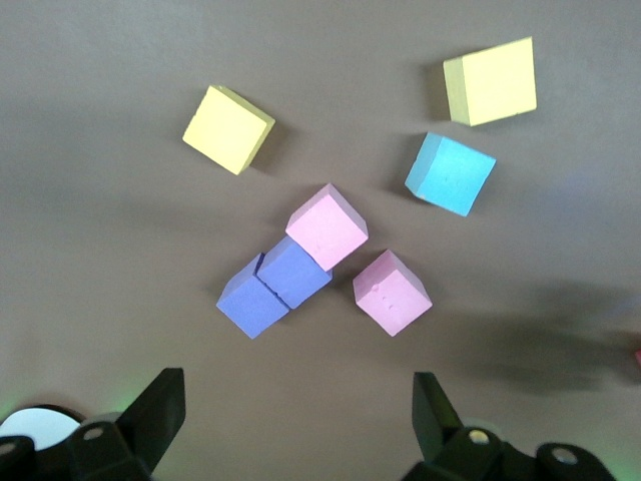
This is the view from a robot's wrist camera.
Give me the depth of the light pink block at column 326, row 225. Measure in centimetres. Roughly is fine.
about 40 cm
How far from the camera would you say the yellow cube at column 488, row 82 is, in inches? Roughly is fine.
about 14 in
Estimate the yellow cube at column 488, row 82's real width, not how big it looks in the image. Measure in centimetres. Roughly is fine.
about 8 cm
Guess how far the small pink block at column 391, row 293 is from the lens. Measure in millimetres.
about 425 mm
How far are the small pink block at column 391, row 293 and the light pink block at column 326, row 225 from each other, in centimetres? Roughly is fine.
about 10 cm
